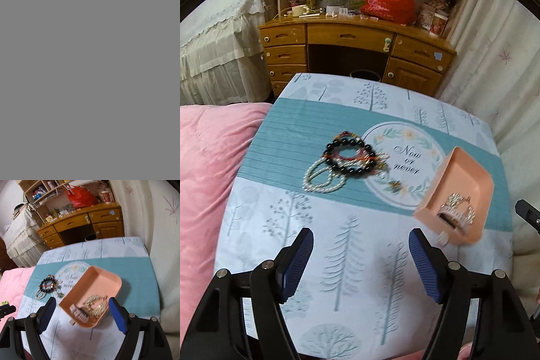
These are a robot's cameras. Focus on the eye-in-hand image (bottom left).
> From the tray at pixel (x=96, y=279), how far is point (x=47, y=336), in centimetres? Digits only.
29.1
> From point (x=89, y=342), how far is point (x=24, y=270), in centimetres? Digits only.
103.1
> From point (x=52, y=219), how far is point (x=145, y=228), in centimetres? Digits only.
115.8
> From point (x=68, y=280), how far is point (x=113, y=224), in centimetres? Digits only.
80.8
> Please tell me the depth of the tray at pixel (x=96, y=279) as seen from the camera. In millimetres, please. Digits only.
306
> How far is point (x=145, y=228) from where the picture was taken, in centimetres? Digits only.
32.9
